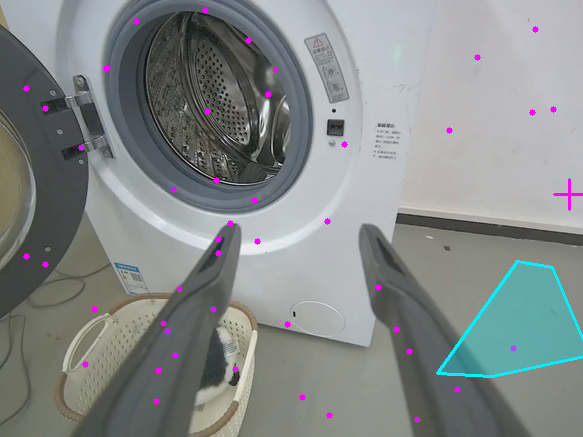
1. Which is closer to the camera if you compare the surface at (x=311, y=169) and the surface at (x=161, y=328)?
surface at (x=161, y=328)
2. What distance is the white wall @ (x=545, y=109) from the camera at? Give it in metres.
0.699
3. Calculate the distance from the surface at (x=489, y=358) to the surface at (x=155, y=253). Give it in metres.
0.752
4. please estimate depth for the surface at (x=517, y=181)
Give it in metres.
0.816
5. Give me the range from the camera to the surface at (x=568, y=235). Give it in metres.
0.870
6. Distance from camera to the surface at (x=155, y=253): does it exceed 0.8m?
No
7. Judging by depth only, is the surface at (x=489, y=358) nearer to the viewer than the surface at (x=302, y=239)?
No
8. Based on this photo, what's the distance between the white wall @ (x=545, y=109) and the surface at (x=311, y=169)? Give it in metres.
0.669
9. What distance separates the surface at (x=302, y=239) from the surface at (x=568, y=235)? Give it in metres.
0.904
